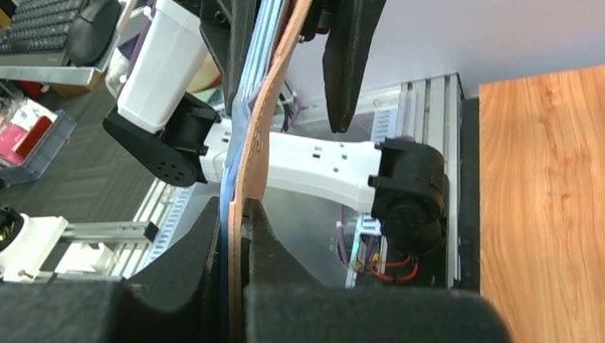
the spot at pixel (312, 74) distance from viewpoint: 78.3 cm.
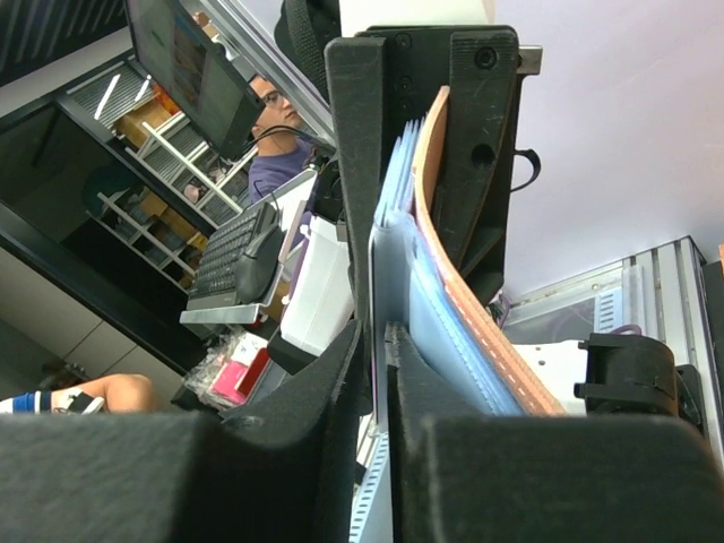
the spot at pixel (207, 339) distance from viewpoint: 447.3 cm.
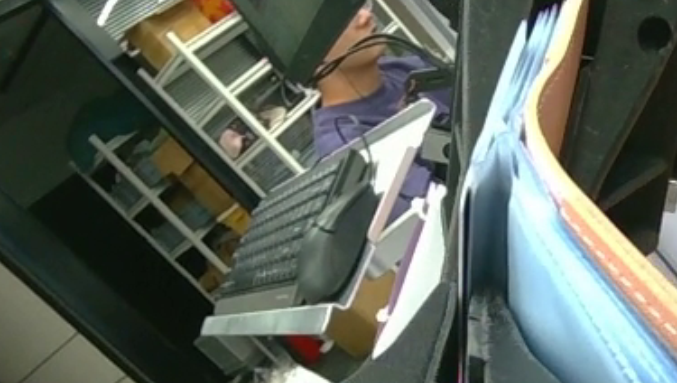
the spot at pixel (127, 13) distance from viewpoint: 471.3 cm.
